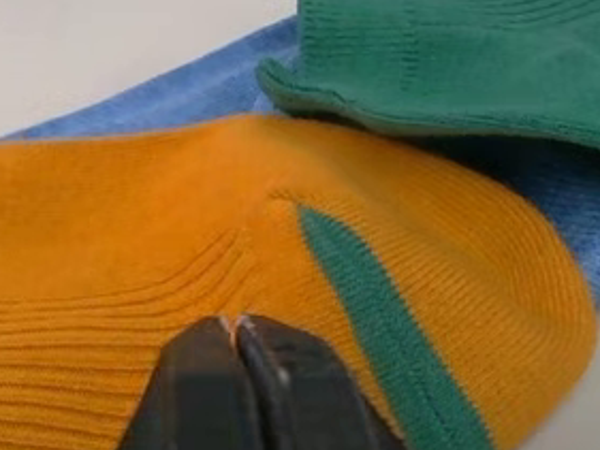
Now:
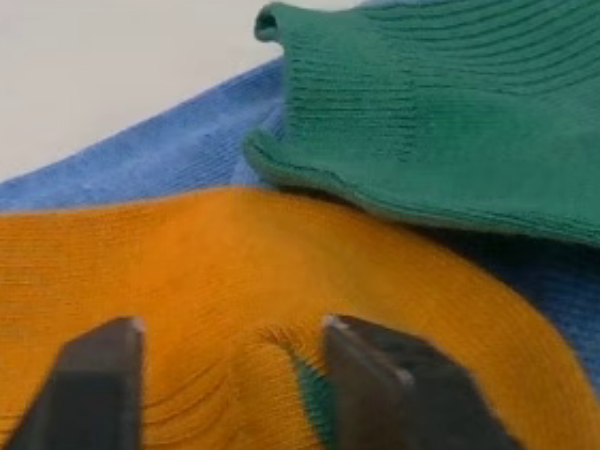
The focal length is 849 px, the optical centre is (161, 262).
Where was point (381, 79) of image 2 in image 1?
[384, 16]
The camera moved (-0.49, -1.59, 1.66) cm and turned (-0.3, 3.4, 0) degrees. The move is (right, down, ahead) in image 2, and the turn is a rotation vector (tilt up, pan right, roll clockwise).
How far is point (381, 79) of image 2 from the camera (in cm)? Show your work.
In image 1: (384, 16)
Lens distortion: small
Without the rotation = (384, 16) rotated by (0.3, -3.4, 0) degrees = (331, 15)
Parallax in y = 15 - 79 = -64 px
Pixels from centre = 15 - 262 = -247 px
Depth = (focal length * move down - pixels from centre * move ahead) / parallax = (849 * (-1.59) - (-247) * 1.66) / (-64) = (-1349.91 - (-410.02)) / (-64) = -939.89 / (-64) = 14.7 cm
